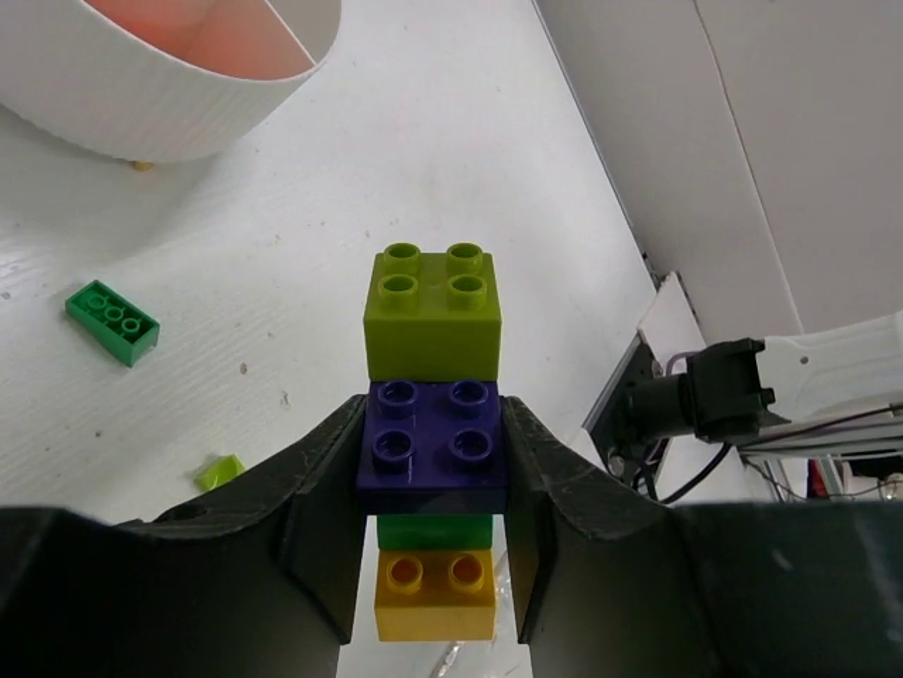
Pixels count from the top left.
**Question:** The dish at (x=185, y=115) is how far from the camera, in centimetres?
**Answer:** approx. 20.8 cm

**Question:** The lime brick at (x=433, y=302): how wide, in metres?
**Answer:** approx. 0.032 m

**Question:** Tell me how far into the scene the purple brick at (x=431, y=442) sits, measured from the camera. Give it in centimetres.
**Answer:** approx. 12.0 cm

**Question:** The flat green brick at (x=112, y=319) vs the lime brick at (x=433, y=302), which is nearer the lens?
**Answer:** the lime brick

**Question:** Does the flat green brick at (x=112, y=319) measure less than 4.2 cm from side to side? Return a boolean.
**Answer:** true

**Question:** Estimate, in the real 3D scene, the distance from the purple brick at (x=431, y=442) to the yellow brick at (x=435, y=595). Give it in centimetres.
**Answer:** approx. 4.6 cm

